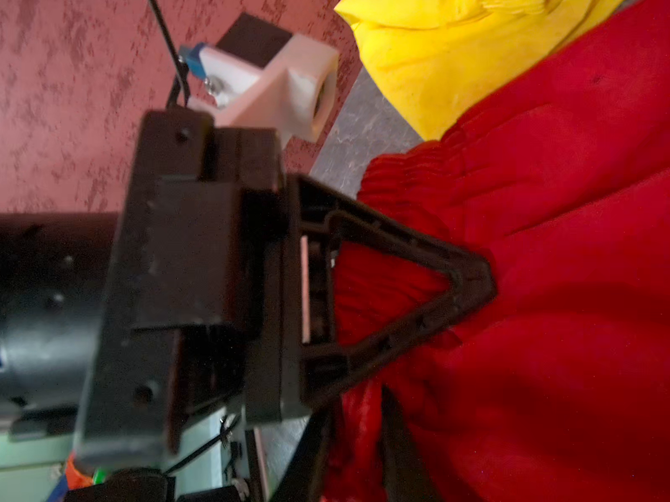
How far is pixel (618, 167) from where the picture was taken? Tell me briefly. Pixel (618, 167) sits about 3.8 in away.
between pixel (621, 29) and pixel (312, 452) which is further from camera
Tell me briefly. Pixel (621, 29), I'd say.
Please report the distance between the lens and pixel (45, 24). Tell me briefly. That's 11.9 in.
